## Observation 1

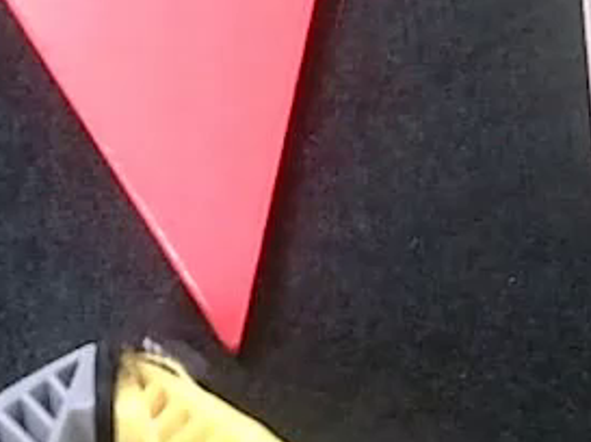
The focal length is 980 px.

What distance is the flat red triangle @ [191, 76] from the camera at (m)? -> About 0.140 m
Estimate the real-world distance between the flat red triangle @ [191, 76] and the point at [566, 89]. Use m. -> About 0.054 m
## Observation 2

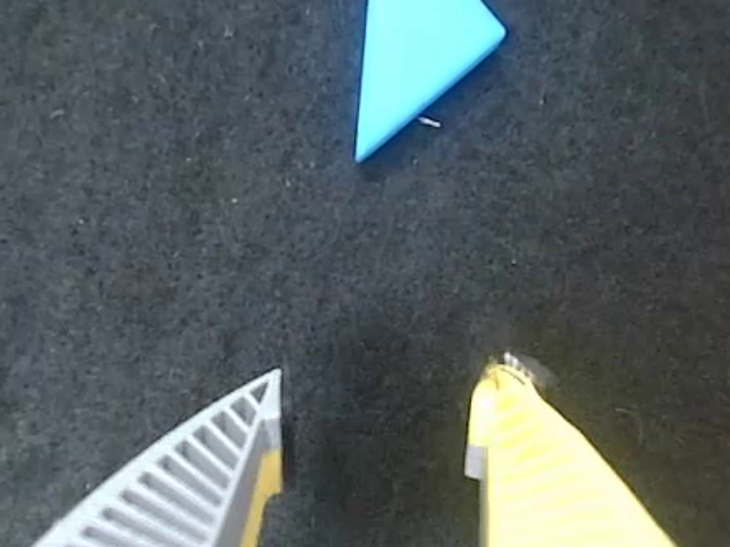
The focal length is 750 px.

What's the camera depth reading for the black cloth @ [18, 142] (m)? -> About 0.142 m
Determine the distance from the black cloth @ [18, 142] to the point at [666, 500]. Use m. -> About 0.141 m
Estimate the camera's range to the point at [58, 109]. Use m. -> About 0.143 m
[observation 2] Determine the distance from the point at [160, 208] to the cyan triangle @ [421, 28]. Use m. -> About 0.059 m
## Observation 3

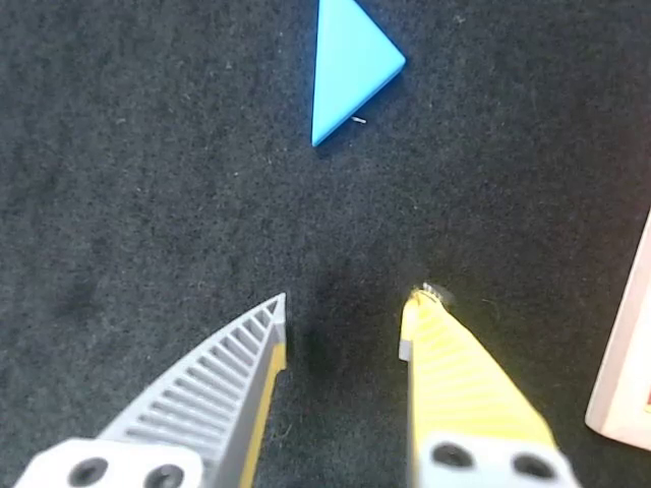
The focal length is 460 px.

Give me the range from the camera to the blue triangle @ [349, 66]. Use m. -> About 0.131 m
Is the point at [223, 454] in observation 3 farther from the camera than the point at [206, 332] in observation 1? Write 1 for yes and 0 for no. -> 0
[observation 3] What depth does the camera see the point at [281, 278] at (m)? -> About 0.139 m
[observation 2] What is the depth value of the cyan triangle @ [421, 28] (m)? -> About 0.137 m
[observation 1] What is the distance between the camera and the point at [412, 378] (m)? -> About 0.143 m
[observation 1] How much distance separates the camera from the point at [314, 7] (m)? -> About 0.147 m
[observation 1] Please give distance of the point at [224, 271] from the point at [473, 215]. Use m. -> About 0.037 m
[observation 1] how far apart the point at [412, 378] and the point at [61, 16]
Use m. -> About 0.072 m
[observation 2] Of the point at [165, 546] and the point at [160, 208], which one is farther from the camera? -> The point at [160, 208]
